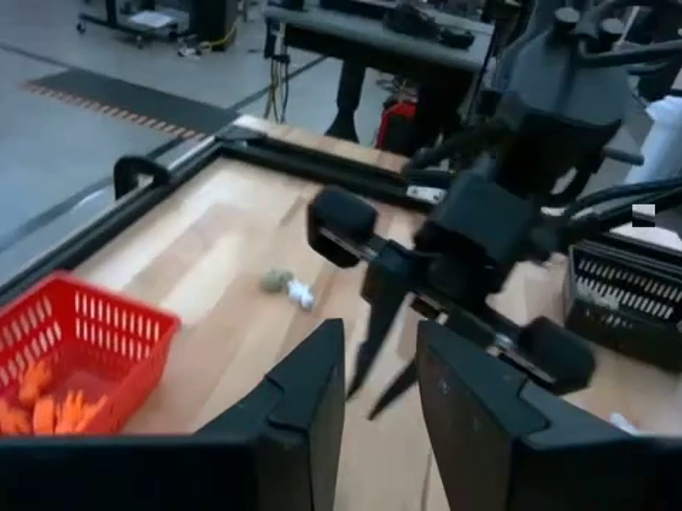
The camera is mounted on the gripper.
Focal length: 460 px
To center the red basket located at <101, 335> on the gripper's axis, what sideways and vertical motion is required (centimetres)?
The gripper should go 19.9 cm to the left and 12.4 cm down.
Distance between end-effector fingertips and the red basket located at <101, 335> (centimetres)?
Something like 32.3 cm.
